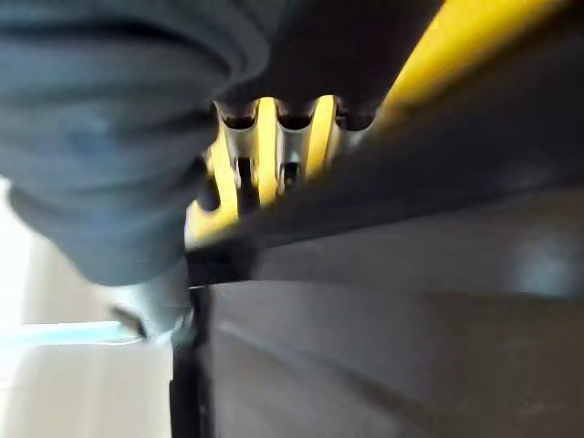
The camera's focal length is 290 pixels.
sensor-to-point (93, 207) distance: 7.7 centimeters
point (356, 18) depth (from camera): 6.1 centimeters
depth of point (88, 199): 7.3 centimeters
